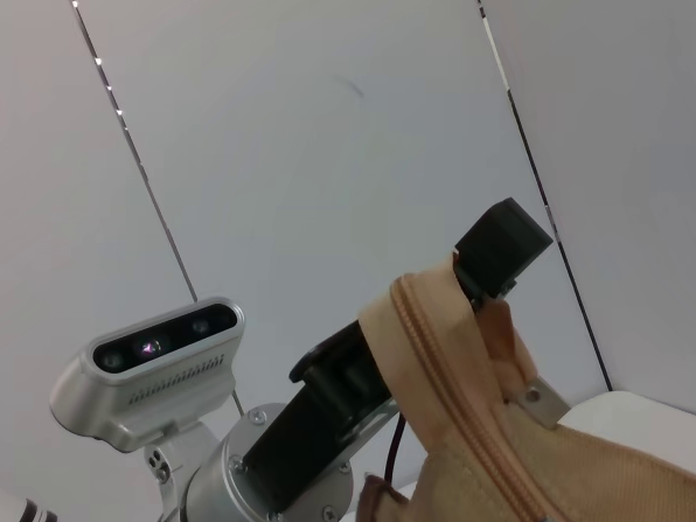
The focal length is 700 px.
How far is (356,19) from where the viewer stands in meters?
0.760

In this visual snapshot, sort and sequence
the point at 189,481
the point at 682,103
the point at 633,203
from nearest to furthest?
the point at 189,481 < the point at 682,103 < the point at 633,203

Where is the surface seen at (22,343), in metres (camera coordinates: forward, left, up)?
(0.701, 0.317, -0.081)

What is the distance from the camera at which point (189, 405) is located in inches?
11.39

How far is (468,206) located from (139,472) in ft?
1.484

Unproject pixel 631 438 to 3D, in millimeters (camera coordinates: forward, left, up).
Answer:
(718, -287, -180)

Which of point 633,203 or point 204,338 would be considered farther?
point 633,203

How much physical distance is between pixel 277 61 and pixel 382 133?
135mm

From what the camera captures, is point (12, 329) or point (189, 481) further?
point (12, 329)

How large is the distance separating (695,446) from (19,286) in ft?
2.174

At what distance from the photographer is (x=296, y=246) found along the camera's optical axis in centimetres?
75.7

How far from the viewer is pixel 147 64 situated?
2.346 feet

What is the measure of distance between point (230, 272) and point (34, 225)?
193 mm

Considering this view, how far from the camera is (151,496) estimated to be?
2.412 feet

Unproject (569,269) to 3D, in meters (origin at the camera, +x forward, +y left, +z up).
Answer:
(0.826, -0.259, -0.010)

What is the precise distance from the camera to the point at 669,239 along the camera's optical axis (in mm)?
666

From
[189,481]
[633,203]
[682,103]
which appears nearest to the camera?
[189,481]

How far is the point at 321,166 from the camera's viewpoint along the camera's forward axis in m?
0.759

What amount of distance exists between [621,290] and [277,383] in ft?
1.252

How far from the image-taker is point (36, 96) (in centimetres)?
69.4

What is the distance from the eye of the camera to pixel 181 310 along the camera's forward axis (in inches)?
11.64

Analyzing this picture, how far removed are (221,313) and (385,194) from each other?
0.492 metres

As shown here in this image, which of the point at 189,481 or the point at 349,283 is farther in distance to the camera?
the point at 349,283
